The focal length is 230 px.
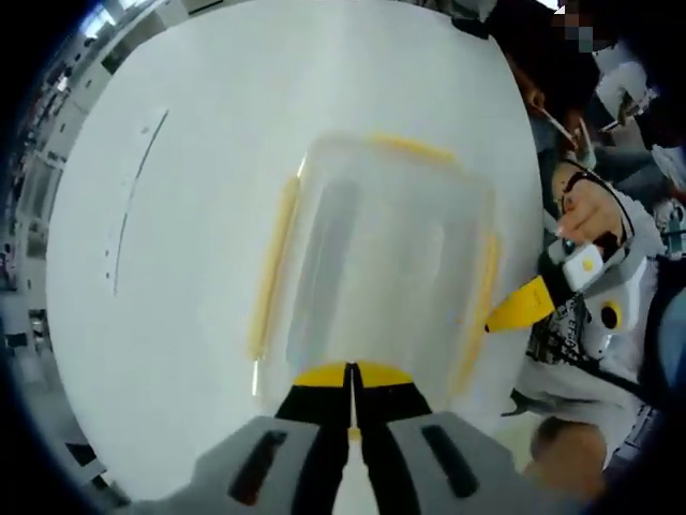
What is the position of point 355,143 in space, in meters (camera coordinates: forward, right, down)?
(0.219, 0.007, -0.120)

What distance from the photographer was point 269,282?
205 mm

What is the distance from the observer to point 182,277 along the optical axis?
201 millimetres

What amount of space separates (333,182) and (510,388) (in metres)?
0.34

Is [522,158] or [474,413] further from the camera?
[522,158]

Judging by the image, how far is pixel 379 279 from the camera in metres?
0.21

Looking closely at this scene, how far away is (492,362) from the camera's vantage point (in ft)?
0.68

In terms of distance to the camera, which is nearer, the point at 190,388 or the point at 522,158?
the point at 190,388

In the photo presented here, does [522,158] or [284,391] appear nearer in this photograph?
[284,391]

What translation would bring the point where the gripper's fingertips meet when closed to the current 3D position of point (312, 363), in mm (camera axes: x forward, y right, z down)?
(77, -33, 53)

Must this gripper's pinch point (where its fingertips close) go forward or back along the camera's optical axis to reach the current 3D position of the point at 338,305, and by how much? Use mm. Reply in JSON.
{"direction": "forward", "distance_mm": 82}

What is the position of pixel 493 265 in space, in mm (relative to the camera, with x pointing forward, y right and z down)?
(215, 162, 10)

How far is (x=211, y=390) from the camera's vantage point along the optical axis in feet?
0.63

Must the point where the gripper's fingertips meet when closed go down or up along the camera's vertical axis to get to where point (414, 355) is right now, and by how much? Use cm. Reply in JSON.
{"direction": "down", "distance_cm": 4.8}

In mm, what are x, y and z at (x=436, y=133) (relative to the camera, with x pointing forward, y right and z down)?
(224, 104, -146)

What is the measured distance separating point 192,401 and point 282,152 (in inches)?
12.61

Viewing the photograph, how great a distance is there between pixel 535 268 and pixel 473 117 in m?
0.22

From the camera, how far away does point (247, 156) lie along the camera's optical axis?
21.3cm

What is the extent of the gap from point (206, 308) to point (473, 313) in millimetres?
284

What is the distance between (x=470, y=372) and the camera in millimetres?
206

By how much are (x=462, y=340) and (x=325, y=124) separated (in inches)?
10.94

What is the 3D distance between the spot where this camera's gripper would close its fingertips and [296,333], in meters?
0.09

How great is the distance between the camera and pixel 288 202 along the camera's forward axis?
211mm

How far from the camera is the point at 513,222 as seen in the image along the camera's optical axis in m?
0.22

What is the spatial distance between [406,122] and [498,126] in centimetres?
15.4
